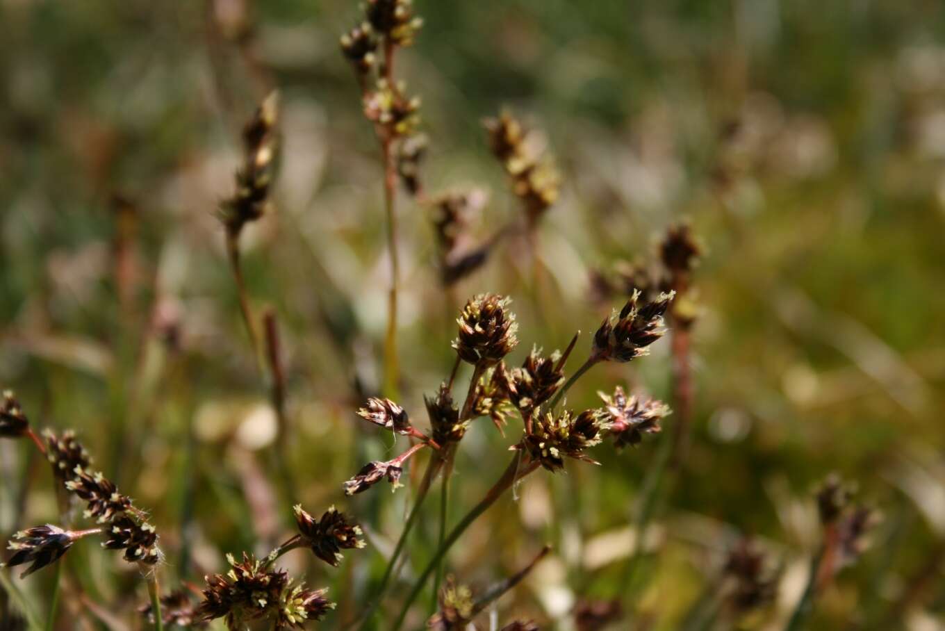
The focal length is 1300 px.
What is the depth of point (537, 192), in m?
0.159
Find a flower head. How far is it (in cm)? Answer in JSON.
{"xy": [562, 438], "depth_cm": 12.5}
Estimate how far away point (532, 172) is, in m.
0.159
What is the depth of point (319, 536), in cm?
12.6
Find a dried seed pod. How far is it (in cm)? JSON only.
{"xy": [254, 169], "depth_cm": 14.8}
